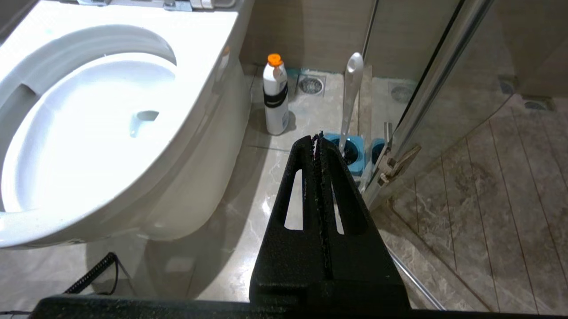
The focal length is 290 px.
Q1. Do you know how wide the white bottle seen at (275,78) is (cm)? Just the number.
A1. 6.3

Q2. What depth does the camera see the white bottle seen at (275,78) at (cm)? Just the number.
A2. 71.0

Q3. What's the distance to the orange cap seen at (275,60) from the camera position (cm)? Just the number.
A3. 68.3

